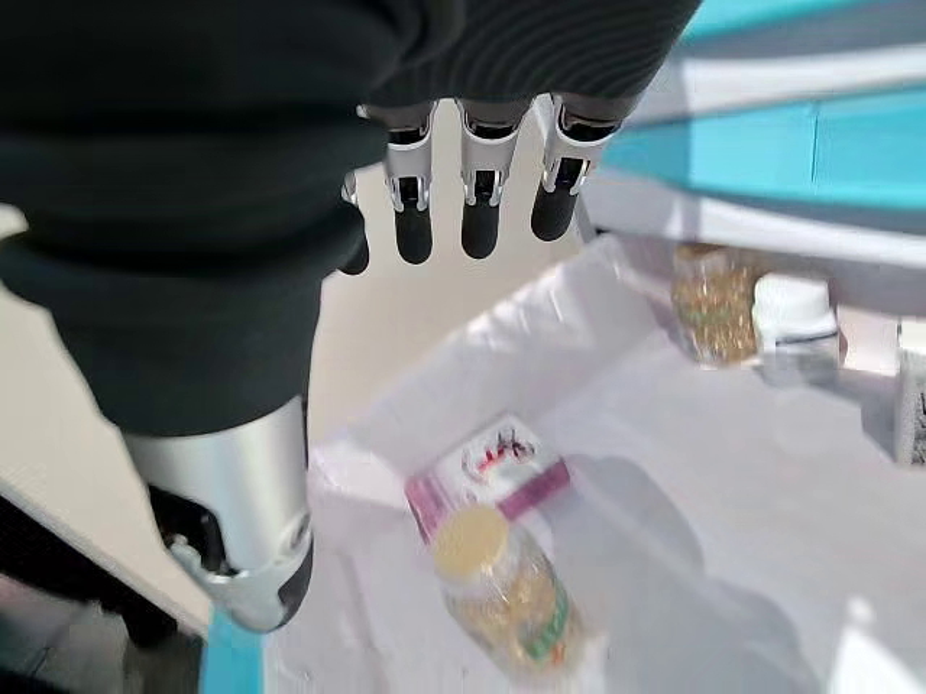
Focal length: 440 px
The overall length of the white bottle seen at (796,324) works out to 6.9 centimeters.
